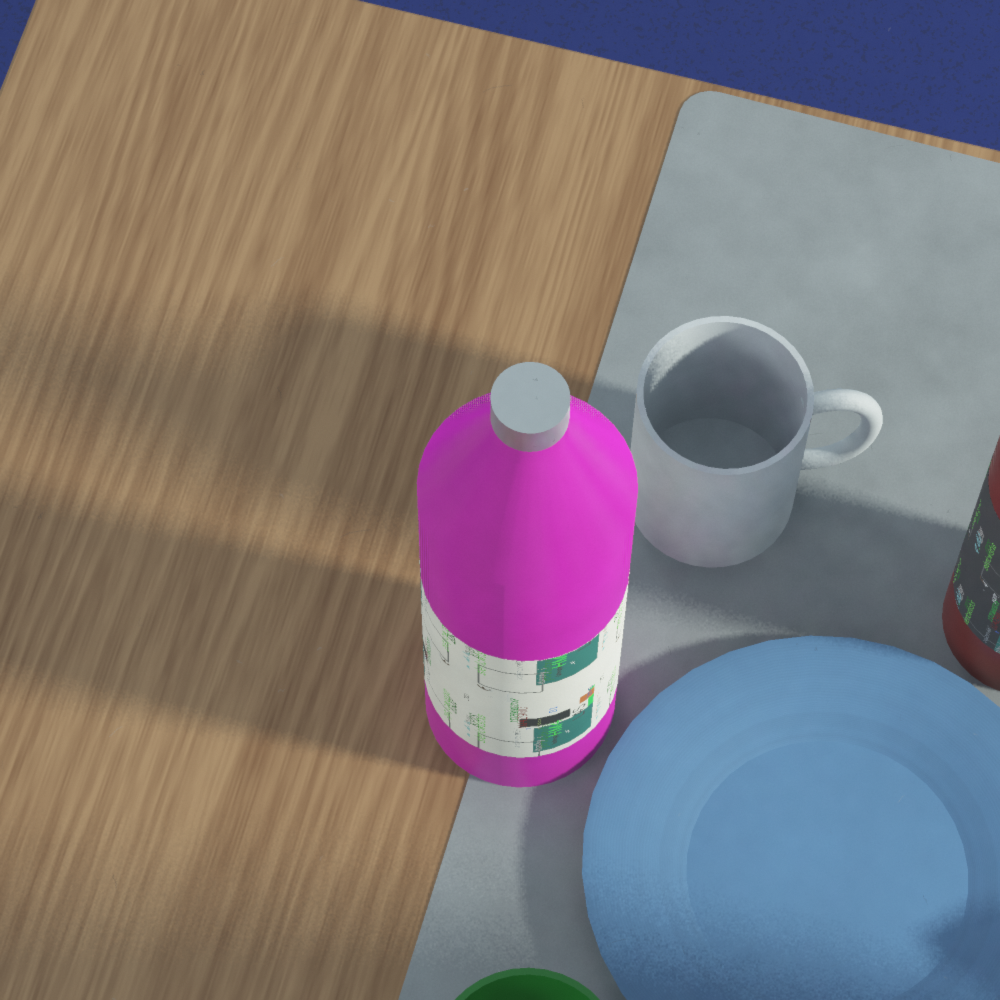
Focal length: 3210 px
The mug at (729, 422): how much farther than the bottle at (524, 577) in meters? No need to be exact. Just the number.
Answer: 0.3
Pixel (892, 919) — depth in meters? No need to be exact. Just the number.
Answer: 1.4
how far away is pixel (84, 254) from the camera in this shot
Answer in meters. No need to be exact. Just the number.
Answer: 1.6
Let me know the depth of pixel (555, 22). Answer in meters. No need to be exact. Just the number.
Answer: 2.6
What's the 3D distance the mug at (729, 422) to the bottle at (524, 577) in meters? No need to be exact. Just the number.
Answer: 0.3
Check: pixel (978, 911) nearer than 4 m to camera? Return a boolean.
Answer: True
Could you estimate how far pixel (902, 644) is from the camera in meters? No need to be exact. Just the number.
Answer: 1.5
Tell me the distance from the viewpoint to pixel (728, 491). Answer in meters. No need to be exact. Just the number.
Answer: 1.4
